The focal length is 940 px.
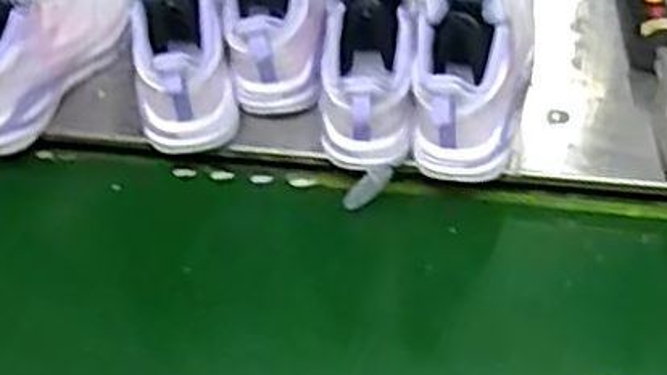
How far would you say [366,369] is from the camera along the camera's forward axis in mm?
652

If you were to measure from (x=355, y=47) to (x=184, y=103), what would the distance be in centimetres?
13.6

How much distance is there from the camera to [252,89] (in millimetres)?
719

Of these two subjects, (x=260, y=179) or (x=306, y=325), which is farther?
(x=260, y=179)

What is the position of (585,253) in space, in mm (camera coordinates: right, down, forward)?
(186, 49, 688)

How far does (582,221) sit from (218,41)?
0.308m

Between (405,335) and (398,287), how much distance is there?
3.9cm

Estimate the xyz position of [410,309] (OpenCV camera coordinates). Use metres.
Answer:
(0.055, 0.088, 0.675)

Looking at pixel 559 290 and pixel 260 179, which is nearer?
pixel 559 290

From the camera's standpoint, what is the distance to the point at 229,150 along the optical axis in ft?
2.481

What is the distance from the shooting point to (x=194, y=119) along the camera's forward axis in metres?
0.709

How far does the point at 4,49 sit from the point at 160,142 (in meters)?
0.134

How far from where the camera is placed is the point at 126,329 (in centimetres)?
67.8

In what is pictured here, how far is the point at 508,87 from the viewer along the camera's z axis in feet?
2.235

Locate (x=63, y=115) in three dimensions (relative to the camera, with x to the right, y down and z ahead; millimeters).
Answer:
(-222, -60, 787)

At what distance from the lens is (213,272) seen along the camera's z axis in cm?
70.9

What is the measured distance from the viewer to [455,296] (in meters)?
0.677

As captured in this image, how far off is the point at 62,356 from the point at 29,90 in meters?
0.212

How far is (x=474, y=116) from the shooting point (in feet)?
2.162

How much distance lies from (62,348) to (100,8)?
29.5 cm
